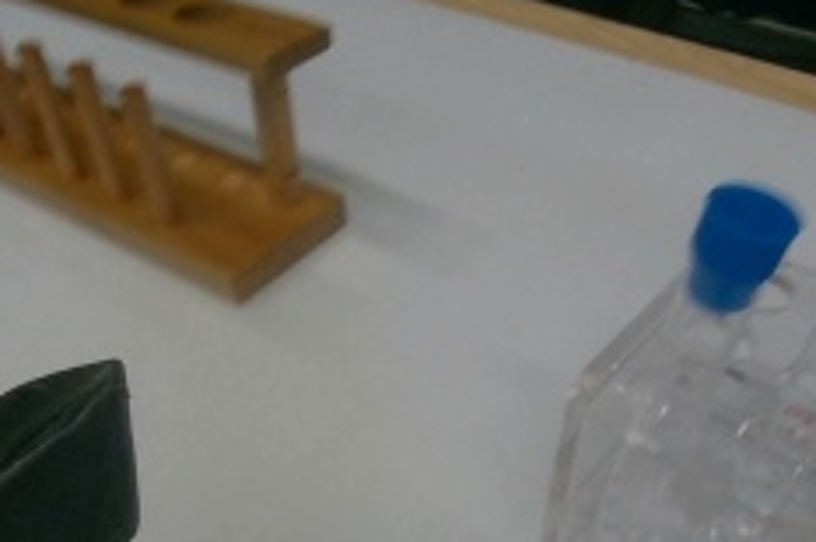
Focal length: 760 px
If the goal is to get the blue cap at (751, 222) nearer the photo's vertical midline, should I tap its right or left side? right
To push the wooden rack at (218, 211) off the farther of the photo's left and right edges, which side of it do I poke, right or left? left
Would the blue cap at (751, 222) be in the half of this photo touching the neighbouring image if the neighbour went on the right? yes
